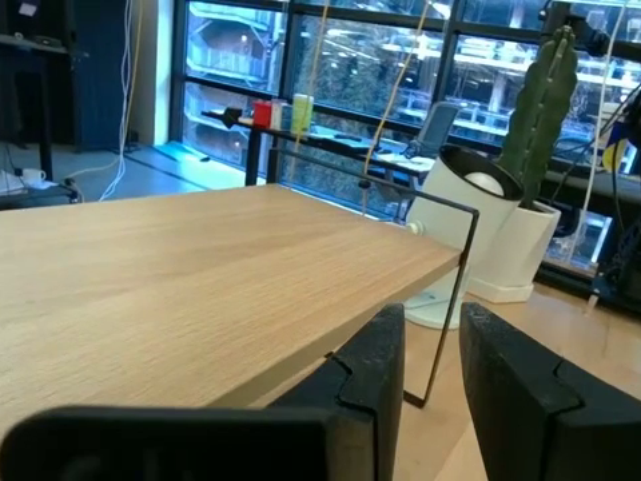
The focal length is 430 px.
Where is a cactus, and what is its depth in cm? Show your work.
Pixel: (545, 94)
Edge pixels: (515, 106), (561, 122)
Apparent size = sqrt((561 - 515)**2 + (122 - 106)**2) = 49 px
Real size ~ 6.6 cm
Depth = focal length * real size / apparent size = 430 * 6.6 / 49 = 57.9 cm
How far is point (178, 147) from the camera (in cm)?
462.3
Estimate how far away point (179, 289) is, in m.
0.195
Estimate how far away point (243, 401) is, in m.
0.146
